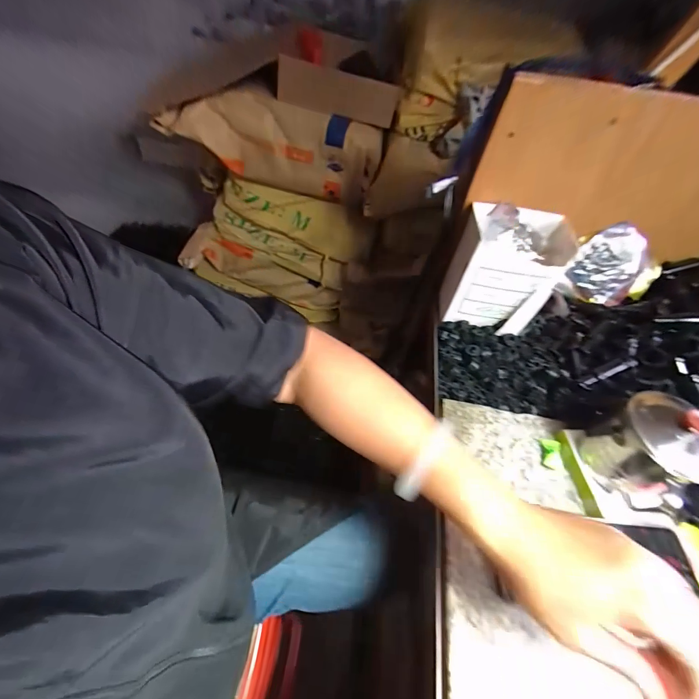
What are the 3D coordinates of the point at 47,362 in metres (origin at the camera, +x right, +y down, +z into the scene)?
(-0.143, 0.006, 0.164)

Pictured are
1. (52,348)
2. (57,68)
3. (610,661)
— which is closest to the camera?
(52,348)

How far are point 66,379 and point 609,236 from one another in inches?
23.23

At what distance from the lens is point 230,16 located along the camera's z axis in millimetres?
1121

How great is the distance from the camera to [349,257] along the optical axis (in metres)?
1.05

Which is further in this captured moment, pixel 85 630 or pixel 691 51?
pixel 691 51

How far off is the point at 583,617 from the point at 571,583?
16 mm

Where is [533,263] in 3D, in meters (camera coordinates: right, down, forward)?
(0.234, -0.109, 0.439)

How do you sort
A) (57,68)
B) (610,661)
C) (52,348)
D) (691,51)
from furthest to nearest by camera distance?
(57,68) → (691,51) → (610,661) → (52,348)

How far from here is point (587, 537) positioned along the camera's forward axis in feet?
0.70

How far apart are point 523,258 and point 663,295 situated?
7.44 inches

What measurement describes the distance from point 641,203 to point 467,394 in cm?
33.2

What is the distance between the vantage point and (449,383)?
452mm

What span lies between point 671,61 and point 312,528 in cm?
62.6

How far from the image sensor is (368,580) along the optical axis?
425mm

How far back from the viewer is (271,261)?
1160 millimetres

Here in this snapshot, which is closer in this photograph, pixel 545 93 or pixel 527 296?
pixel 545 93

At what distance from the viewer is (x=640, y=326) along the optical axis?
430 millimetres

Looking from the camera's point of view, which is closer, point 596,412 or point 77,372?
point 77,372

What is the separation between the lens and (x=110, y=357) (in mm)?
183

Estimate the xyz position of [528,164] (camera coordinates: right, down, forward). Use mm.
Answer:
(213, -220, 412)

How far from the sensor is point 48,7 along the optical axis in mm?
1083

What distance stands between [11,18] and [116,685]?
1819 mm
